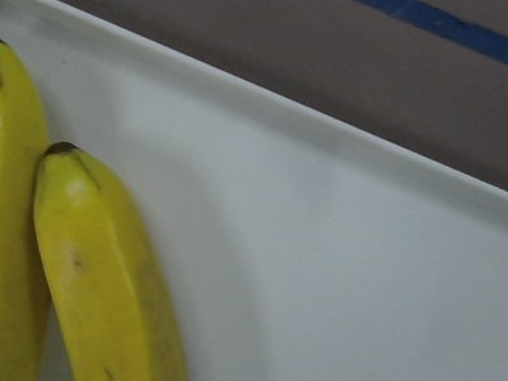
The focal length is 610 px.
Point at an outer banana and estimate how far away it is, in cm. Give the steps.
Position in the image: (101, 266)
Edge pixels: (59, 316), (167, 294)
Apparent size = sqrt((167 - 59)**2 + (316 - 294)**2) = 110 px
Real size ~ 3.7 cm
Depth = focal length * real size / apparent size = 610 * 3.7 / 110 = 20.5 cm
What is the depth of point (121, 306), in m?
0.201
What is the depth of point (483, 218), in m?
0.231
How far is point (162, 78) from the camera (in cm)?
23.7
